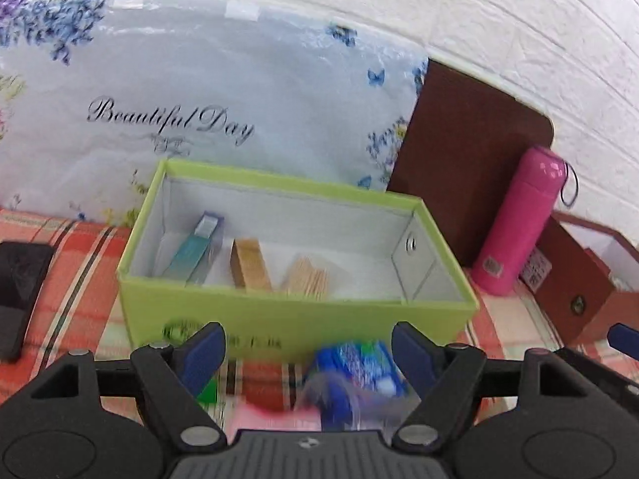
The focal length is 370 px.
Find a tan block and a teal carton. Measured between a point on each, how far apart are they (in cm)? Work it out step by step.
Tan block: pixel (251, 268), depth ≈ 33.5 cm
Teal carton: pixel (197, 253), depth ≈ 32.3 cm
Difference in the image plane ≈ 5.0 cm
Depth difference = 33.5 − 32.3 = 1.2 cm
Total distance = √(difference in the image plane² + depth difference²) = √(5.0² + 1.2²) = 5.1 cm
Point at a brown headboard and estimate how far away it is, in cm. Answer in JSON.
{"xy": [468, 161], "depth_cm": 39.9}
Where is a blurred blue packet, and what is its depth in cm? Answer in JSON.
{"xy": [358, 364], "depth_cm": 25.5}
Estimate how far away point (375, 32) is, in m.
0.322
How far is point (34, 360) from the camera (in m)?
0.226
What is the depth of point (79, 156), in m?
0.337
